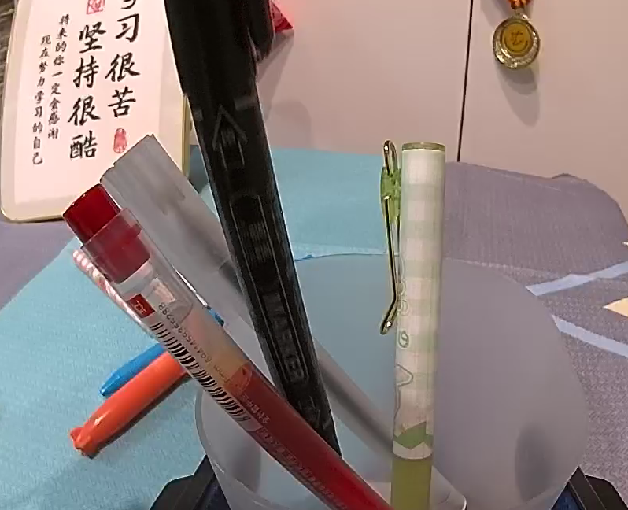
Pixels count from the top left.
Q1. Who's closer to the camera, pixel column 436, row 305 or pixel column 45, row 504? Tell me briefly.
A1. Pretty sure it's pixel column 436, row 305.

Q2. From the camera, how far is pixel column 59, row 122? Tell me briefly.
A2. 366 millimetres from the camera.

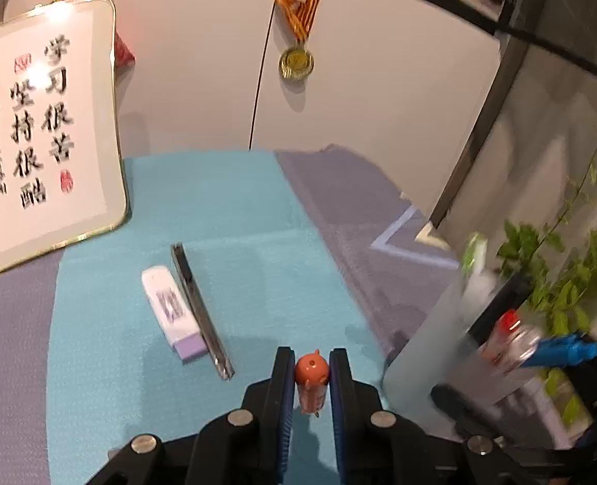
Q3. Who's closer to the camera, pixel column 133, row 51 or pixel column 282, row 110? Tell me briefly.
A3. Pretty sure it's pixel column 133, row 51.

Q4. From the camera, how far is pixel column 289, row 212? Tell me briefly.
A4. 330 millimetres from the camera.

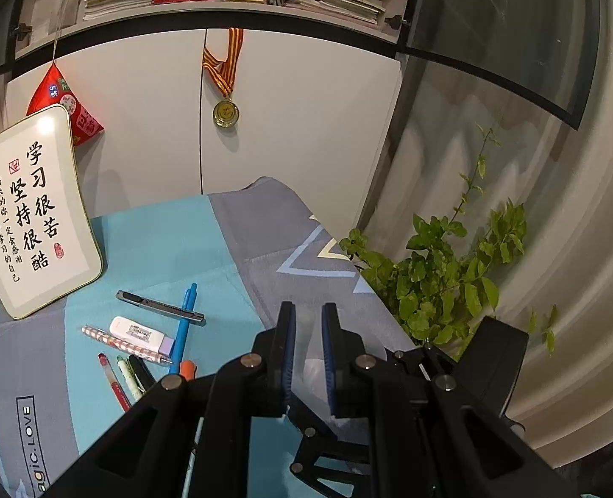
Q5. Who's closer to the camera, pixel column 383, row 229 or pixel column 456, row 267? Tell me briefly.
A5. Pretty sure it's pixel column 456, row 267.

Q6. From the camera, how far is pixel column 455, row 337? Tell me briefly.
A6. 547 millimetres from the camera.

